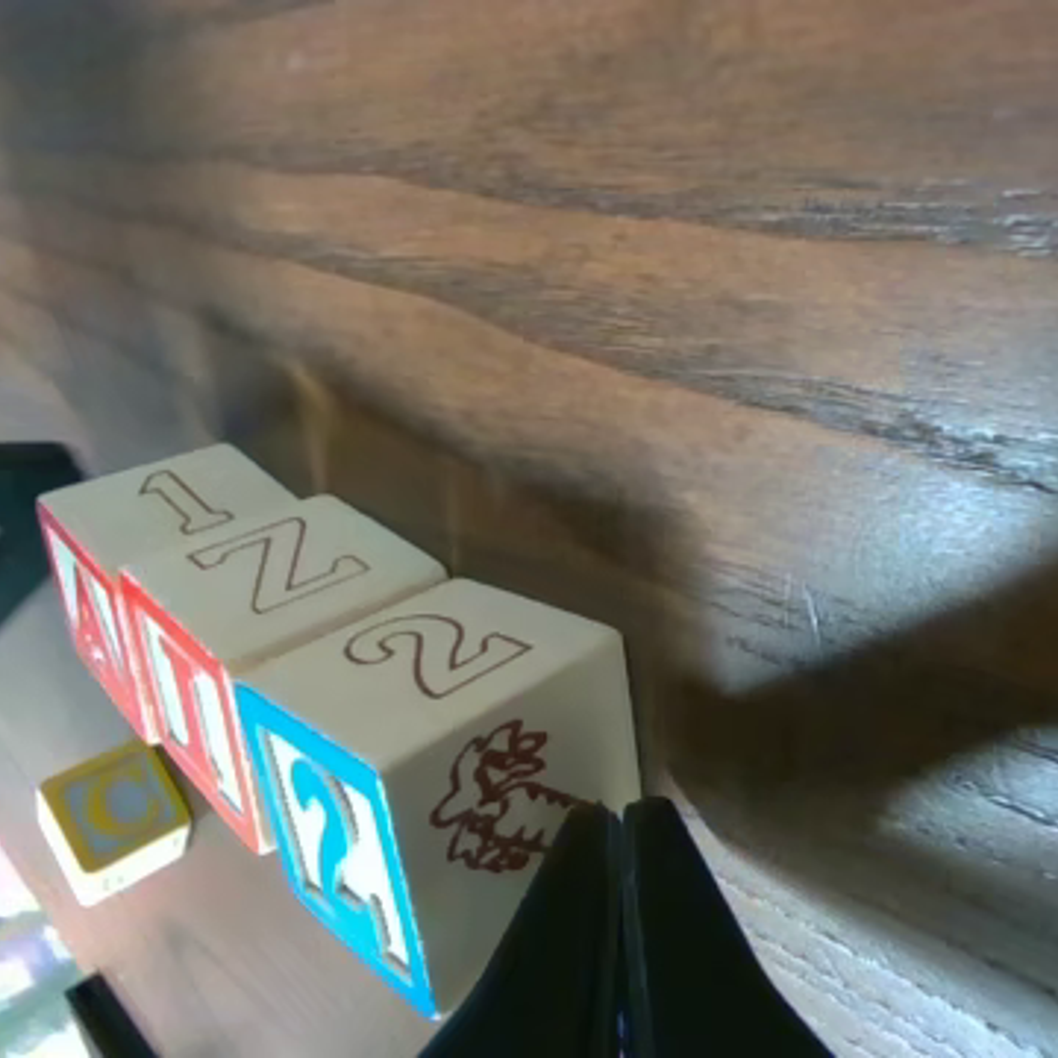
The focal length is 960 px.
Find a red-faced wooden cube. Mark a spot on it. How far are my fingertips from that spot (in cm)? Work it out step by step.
Where the fingertips would meet: at (606, 874), depth: about 9.5 cm
Red-faced wooden cube: at (236, 598), depth: about 11.0 cm
Ahead = object depth - fingertip depth = 11.0 - 9.5 = 1.5 cm
Right of the fingertips: about -4.3 cm
Down from the fingertips: about -2.6 cm
Straight-line distance = sqrt(ahead^2 + right^2 + down^2) = sqrt(1.5^2 + (-4.3)^2 + (-2.6)^2) = 5.2 cm
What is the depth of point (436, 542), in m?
0.119
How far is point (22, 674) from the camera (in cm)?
40.8
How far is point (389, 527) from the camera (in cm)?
12.7
